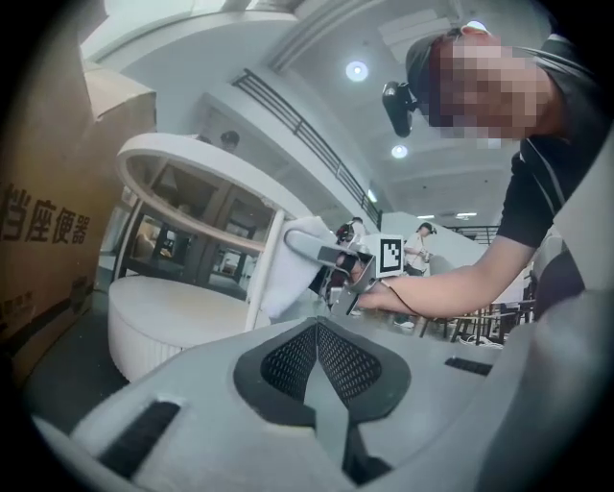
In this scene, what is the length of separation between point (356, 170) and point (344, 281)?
5.05 metres

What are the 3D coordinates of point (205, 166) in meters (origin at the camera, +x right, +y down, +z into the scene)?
(-0.115, -0.087, 0.127)

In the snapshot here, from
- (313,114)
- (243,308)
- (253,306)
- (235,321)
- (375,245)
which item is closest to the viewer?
(253,306)

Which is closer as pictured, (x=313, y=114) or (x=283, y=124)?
(x=283, y=124)

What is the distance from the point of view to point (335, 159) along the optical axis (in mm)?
3584

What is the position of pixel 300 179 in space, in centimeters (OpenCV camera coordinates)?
(-23.4, -152.6, 313.2)

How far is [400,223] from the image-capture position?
183.07 inches

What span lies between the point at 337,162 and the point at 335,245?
13.730 feet

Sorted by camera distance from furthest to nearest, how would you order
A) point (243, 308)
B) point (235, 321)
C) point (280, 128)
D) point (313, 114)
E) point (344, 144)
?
point (344, 144), point (313, 114), point (280, 128), point (243, 308), point (235, 321)

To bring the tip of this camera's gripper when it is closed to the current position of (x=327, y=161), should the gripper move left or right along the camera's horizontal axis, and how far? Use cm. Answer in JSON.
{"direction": "right", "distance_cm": 41.4}

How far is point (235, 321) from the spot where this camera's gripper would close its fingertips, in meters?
0.32

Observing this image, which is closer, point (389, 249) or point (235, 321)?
point (389, 249)

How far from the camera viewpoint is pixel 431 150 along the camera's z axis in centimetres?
357.5

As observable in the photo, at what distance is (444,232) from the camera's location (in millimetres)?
3525

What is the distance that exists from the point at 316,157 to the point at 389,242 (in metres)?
3.19

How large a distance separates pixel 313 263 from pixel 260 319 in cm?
30.5

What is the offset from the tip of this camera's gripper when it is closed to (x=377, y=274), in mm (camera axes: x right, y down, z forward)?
(90, -12, 92)

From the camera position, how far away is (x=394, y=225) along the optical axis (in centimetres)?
478.7

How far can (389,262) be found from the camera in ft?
0.69

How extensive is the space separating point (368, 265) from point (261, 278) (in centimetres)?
14.8

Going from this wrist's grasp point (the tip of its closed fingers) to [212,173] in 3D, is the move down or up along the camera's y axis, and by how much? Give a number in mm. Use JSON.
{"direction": "up", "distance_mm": 138}

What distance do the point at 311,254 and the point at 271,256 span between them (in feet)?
0.18

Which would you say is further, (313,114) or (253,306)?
(313,114)

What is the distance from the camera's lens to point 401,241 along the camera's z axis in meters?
0.22

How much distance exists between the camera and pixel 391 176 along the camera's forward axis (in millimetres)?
4964

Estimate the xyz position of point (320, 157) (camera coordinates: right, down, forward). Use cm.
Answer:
(24.0, -217.6, 322.1)

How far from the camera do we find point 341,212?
400.8 cm
